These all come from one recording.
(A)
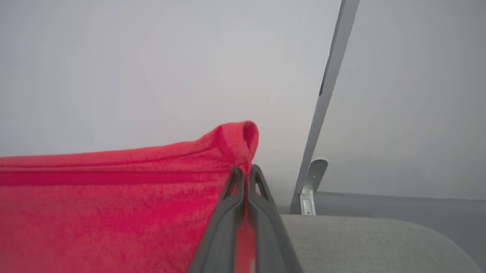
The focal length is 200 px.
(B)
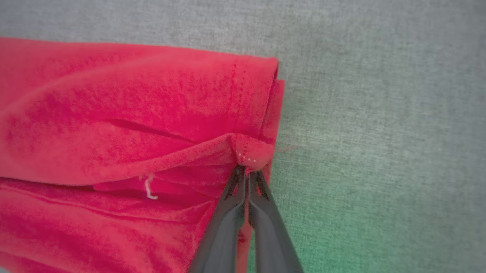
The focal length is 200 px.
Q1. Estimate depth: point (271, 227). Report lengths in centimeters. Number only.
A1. 6.1

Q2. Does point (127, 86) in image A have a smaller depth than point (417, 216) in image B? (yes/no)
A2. no

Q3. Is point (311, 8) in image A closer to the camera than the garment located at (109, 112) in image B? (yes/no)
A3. no

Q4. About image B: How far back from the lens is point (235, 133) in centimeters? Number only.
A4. 9.3

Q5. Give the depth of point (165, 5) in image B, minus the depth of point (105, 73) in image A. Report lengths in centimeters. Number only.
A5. -17.8

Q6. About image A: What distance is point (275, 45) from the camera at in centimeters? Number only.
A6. 26.3

